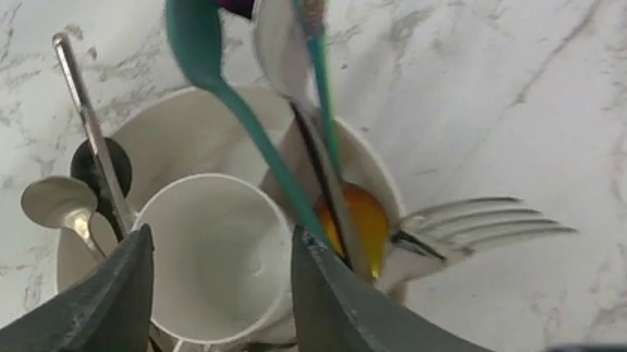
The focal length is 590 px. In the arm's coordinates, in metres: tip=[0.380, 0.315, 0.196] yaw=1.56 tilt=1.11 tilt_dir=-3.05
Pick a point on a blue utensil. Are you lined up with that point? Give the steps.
Blue utensil: at (193, 27)
Where the gripper would land if it went straight down: (263, 264)
Gap right in the image ≈ -0.019 m
Gap up in the image ≈ 0.083 m
Image right, in the arm's axes = (cos(yaw), sin(yaw)) = (cos(1.56), sin(1.56)) = (0.011, 1.000)
Image up, in the arm's axes = (-sin(yaw), cos(yaw)) = (-1.000, 0.011)
Move = gap right * image right + gap up * image up = -0.019 * (0.011, 1.000) + 0.083 * (-1.000, 0.011) = (-0.083, -0.018) m
New position = tip + move = (0.380, 0.315) + (-0.083, -0.018) = (0.297, 0.297) m
Distance to move = sqrt((-0.083)^2 + (-0.018)^2) = 0.085 m
Lined up (within 0.02 m)? 0.085 >= 0.02, so no
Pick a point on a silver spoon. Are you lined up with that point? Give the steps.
Silver spoon: at (57, 201)
Where the gripper would land if it went straight down: (263, 264)
Gap right in the image ≈ -0.086 m
Gap up in the image ≈ 0.028 m
Image right, in the arm's axes = (cos(yaw), sin(yaw)) = (cos(1.56), sin(1.56)) = (0.011, 1.000)
Image up, in the arm's axes = (-sin(yaw), cos(yaw)) = (-1.000, 0.011)
Move = gap right * image right + gap up * image up = -0.086 * (0.011, 1.000) + 0.028 * (-1.000, 0.011) = (-0.029, -0.086) m
New position = tip + move = (0.380, 0.315) + (-0.029, -0.086) = (0.351, 0.229) m
Distance to move = sqrt((-0.029)^2 + (-0.086)^2) = 0.091 m
Lined up (within 0.02 m)? 0.091 >= 0.02, so no
